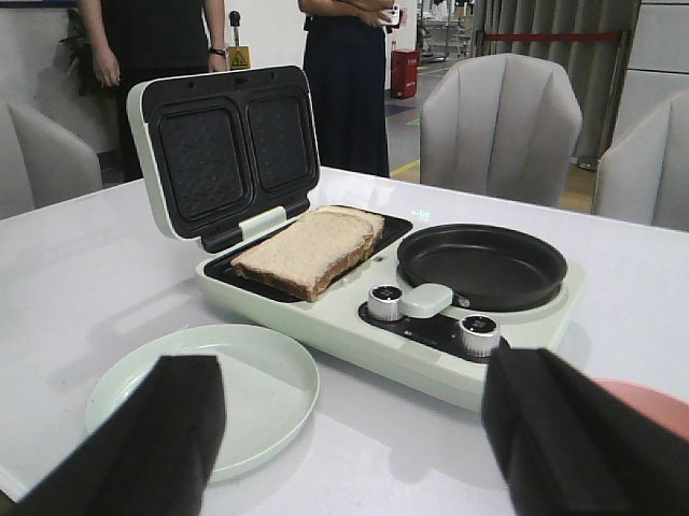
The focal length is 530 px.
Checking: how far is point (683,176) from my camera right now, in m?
1.149 meters.

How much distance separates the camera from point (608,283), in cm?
64.1 centimeters.

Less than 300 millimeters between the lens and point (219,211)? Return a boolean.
False

